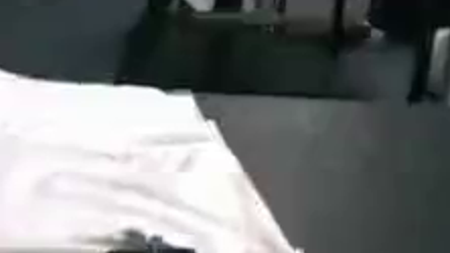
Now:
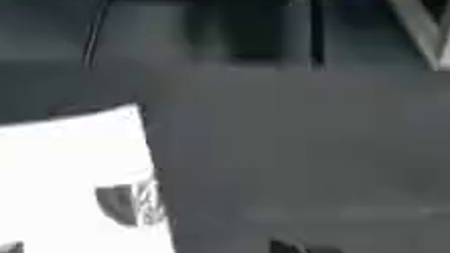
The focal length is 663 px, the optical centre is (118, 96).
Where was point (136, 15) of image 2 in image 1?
hidden
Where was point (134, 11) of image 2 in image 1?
hidden
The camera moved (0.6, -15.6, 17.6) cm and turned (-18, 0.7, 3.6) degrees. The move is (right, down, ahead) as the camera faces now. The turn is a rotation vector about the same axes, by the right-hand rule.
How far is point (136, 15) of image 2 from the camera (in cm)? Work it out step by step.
Match in image 1: hidden, so can't triangulate
Depth: about 195.1 cm
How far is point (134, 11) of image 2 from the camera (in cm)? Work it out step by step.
Match in image 1: hidden, so can't triangulate
Depth: about 196.2 cm
